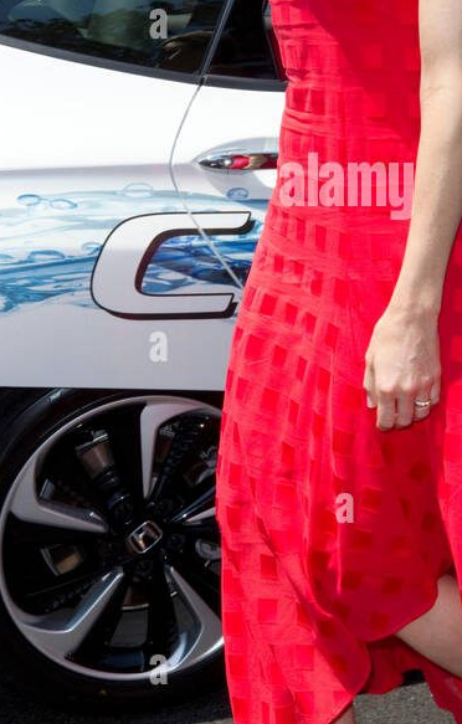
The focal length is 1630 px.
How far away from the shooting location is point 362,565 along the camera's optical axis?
2.14 metres

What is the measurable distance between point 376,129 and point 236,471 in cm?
51

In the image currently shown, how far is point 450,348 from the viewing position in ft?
6.78

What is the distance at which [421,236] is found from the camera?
6.31 feet

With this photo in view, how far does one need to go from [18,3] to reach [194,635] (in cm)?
121

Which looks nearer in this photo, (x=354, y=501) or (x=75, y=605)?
(x=354, y=501)

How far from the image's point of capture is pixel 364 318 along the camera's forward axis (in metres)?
2.09

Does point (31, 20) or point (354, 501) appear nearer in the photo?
point (354, 501)

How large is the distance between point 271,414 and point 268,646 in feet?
1.05

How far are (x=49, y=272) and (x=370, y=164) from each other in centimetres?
88

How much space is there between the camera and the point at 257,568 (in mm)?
2218

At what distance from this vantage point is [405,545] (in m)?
2.13

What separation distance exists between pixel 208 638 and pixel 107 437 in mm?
441

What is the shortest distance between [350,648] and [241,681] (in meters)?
0.17

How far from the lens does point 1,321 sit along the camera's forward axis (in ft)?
9.05

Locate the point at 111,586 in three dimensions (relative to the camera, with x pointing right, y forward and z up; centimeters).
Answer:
(-22, 302, -41)

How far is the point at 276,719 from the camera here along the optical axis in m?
2.23

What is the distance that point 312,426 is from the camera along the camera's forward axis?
2.11 meters

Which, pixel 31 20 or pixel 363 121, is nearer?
pixel 363 121

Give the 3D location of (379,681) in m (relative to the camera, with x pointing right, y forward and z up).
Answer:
(0.22, 2.41, -0.47)

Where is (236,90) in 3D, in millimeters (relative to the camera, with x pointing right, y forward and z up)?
(9, 2936, 493)
